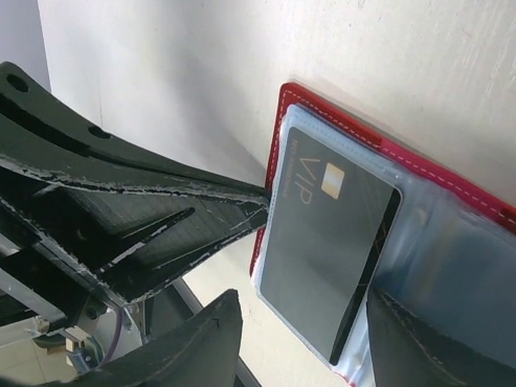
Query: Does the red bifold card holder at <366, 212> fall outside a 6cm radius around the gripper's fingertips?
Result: No
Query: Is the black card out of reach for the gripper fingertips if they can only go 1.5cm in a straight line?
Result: Yes
